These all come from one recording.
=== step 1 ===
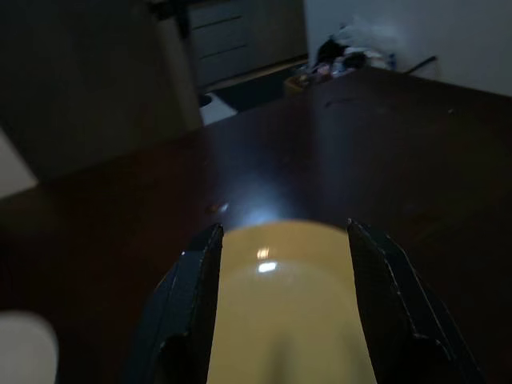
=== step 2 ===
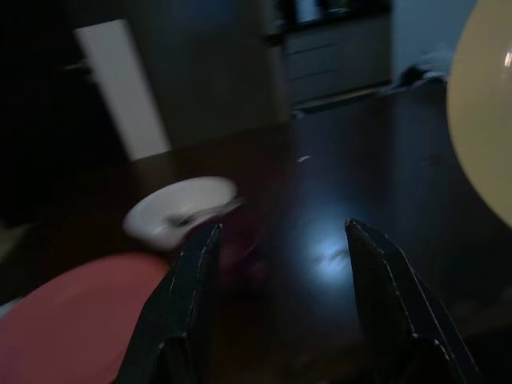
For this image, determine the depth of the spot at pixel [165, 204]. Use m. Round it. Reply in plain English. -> From where the picture was taken, the spot at pixel [165, 204] is about 0.52 m away.
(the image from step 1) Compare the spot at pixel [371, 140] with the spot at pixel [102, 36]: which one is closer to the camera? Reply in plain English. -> Weighing the spot at pixel [371, 140] against the spot at pixel [102, 36] for camera distance, the nearer is the spot at pixel [371, 140].
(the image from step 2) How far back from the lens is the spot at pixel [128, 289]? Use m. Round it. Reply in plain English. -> The distance between the camera and the spot at pixel [128, 289] comes out to 0.38 m.
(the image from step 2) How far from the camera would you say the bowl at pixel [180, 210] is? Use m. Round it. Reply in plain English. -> Measured from the camera, the bowl at pixel [180, 210] is 0.52 m away.
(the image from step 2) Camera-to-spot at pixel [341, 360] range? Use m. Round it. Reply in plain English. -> The distance between the lens and the spot at pixel [341, 360] is 0.27 m.
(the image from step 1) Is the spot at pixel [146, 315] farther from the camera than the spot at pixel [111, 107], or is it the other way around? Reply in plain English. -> Comparing the spot at pixel [111, 107] and the spot at pixel [146, 315], the more distant object is the spot at pixel [111, 107].
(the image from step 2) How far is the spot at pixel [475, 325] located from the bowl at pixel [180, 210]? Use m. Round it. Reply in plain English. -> As the crow flies, the spot at pixel [475, 325] to the bowl at pixel [180, 210] is 0.40 m.
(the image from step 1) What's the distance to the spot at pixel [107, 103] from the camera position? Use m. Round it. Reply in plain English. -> The z-distance from the camera to the spot at pixel [107, 103] is 0.91 m.
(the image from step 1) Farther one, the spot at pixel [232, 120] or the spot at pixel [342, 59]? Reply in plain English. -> For the spot at pixel [232, 120] versus the spot at pixel [342, 59], the deeper object is the spot at pixel [342, 59].
